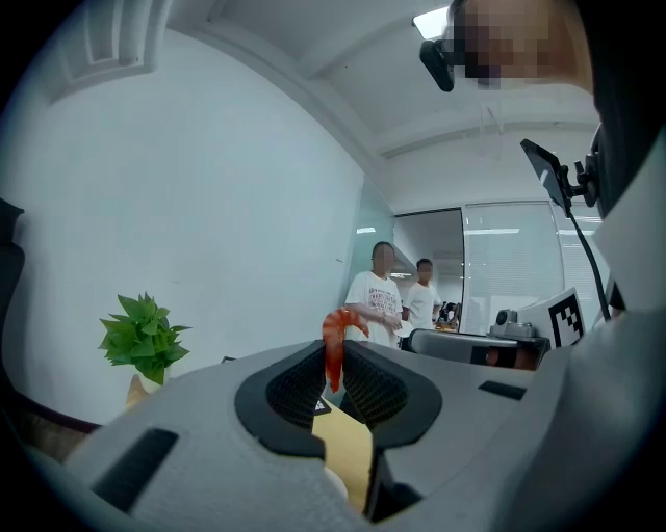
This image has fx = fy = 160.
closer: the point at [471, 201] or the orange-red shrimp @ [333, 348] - the orange-red shrimp @ [333, 348]
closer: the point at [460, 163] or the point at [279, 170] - the point at [279, 170]
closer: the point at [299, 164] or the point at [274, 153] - the point at [274, 153]
